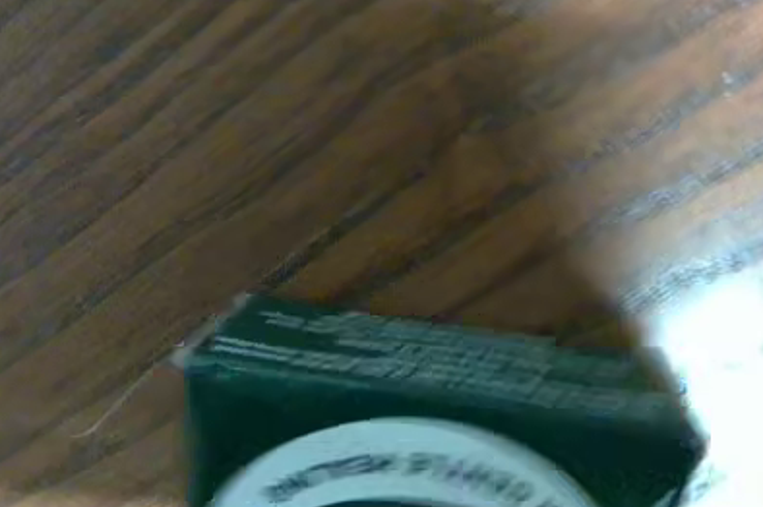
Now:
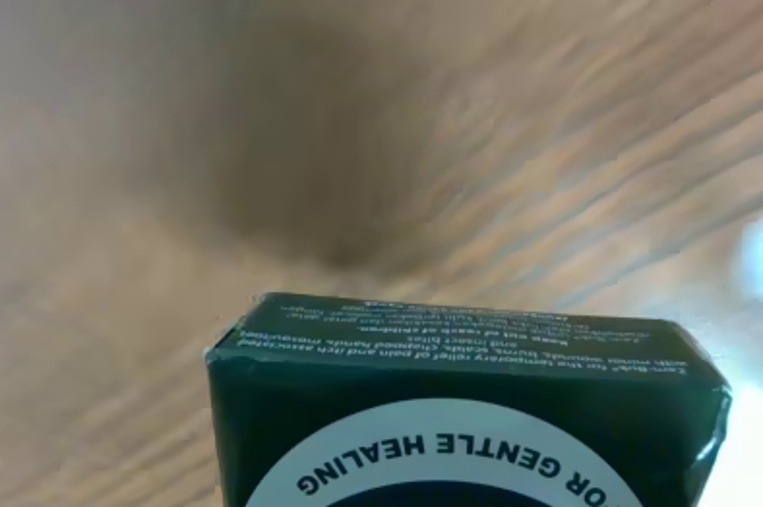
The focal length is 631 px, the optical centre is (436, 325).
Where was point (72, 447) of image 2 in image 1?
out of view
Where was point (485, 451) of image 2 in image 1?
moved
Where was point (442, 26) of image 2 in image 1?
out of view
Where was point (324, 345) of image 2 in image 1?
on the gripper
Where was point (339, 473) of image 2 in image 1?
moved
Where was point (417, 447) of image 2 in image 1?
moved
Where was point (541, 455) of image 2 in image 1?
moved
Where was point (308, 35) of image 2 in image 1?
out of view
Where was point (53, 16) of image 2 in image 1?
out of view
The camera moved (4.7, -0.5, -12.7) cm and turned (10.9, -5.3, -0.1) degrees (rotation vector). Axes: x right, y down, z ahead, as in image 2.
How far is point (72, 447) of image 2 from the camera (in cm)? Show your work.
Match in image 1: out of view, so can't triangulate
Depth by eye ≈ 24.0 cm
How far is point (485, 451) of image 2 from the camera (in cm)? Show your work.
Match in image 1: it moved, so can't triangulate
Depth by eye ≈ 7.2 cm
